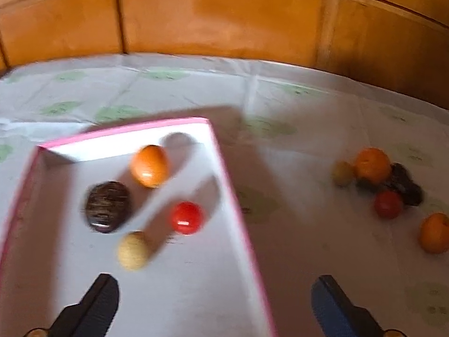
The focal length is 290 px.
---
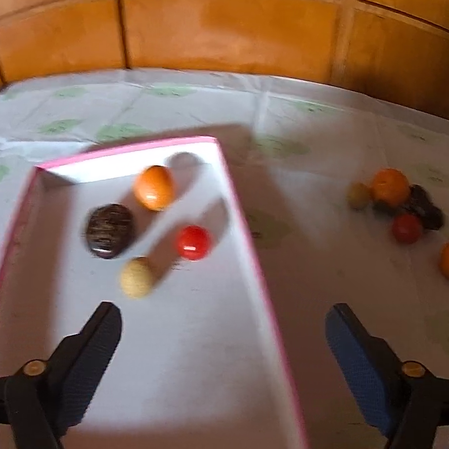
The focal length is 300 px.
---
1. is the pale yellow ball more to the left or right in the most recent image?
Left.
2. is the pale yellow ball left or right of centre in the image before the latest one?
Left.
